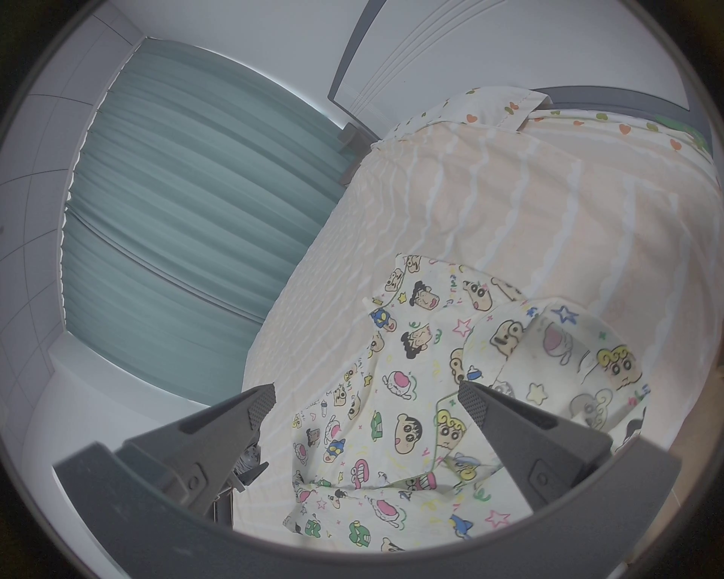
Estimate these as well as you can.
Query: Give the depth of the spot at pixel x=426, y=372 relative to the camera. Answer in millimetres. Just the number.
Result: 249
Query: Quick one: the spot at pixel x=507, y=152 nearer the lens than the spot at pixel x=321, y=217?
Result: Yes.
Query: What's the distance from my viewpoint to the spot at pixel x=442, y=170? Answer in millimetres. Just the number.
Result: 309
Query: As seen in the photo, which lies farther from the camera: the spot at pixel x=296, y=258 or the spot at pixel x=486, y=271?
Result: spot at pixel x=296, y=258
Query: what depth is the spot at pixel x=241, y=223 at
Answer in millimetres. Just the number.
Result: 1295
